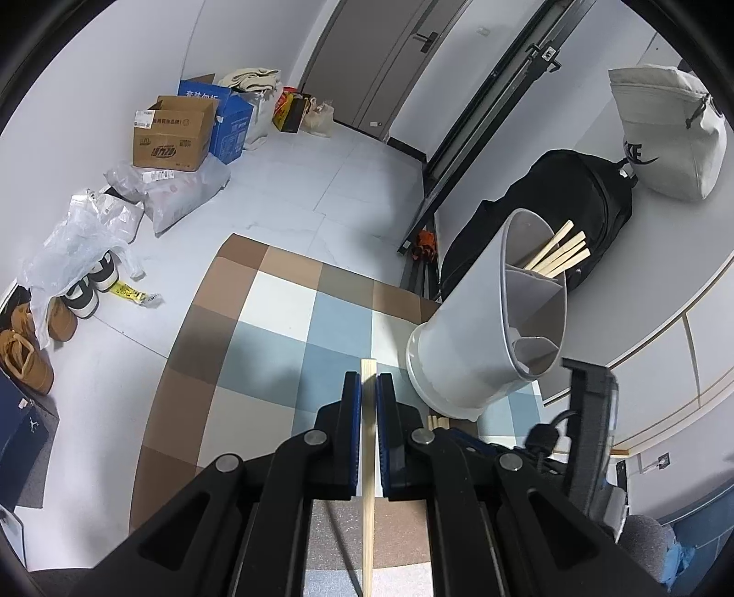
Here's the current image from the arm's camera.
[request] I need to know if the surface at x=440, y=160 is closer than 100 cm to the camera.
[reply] no
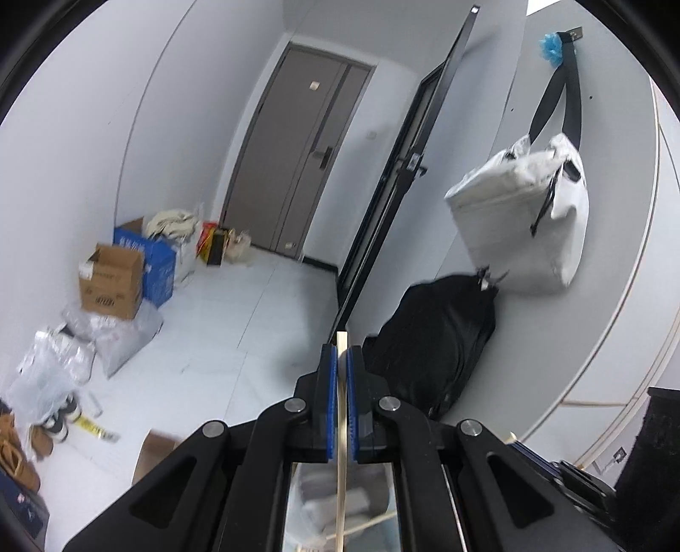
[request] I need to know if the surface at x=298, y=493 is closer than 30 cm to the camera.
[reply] yes
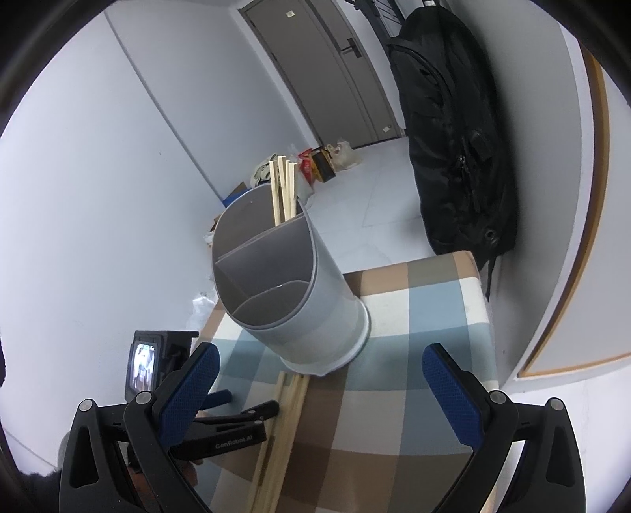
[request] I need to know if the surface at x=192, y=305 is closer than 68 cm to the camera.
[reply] no
